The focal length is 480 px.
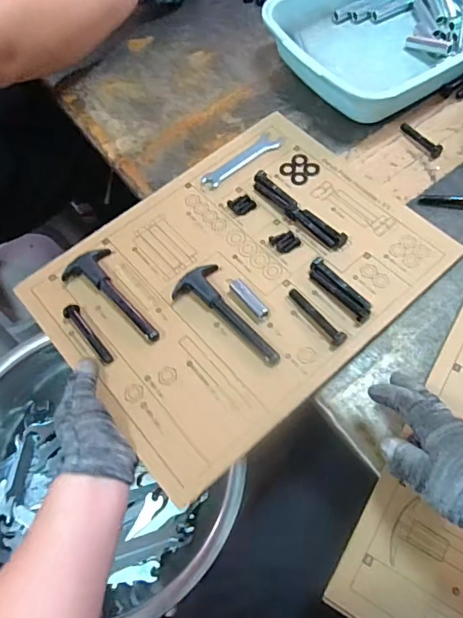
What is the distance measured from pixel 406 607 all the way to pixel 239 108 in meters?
0.57

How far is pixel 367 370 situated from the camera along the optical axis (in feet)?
1.47

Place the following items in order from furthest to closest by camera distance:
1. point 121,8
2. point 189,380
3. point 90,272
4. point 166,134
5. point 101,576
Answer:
point 121,8, point 166,134, point 90,272, point 189,380, point 101,576

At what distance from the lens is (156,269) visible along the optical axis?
52.2 cm

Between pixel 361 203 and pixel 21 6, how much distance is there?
1.474 feet

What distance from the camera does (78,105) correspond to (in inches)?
26.35

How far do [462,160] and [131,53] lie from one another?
47.7 centimetres

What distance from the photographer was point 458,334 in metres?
0.44

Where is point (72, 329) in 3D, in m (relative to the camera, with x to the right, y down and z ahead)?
(-0.158, 0.021, 0.498)

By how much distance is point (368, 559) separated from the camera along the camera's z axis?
36.4cm

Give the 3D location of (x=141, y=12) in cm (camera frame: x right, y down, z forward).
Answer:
(-13.5, -45.2, 75.1)

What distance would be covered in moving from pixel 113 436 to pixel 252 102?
1.490 ft

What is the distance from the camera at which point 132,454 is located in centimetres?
42.1

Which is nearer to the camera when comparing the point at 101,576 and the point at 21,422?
the point at 101,576

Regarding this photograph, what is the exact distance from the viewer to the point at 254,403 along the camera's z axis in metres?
0.43

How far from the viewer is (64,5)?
616mm

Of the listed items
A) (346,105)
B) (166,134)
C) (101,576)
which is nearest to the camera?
(101,576)

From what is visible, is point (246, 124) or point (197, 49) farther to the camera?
point (197, 49)

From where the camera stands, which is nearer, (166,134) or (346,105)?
(346,105)

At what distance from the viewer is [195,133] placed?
0.62m

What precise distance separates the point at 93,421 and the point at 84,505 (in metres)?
0.07

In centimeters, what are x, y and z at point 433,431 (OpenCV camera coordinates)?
(14.4, 8.7, 32.9)

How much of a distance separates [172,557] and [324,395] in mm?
296
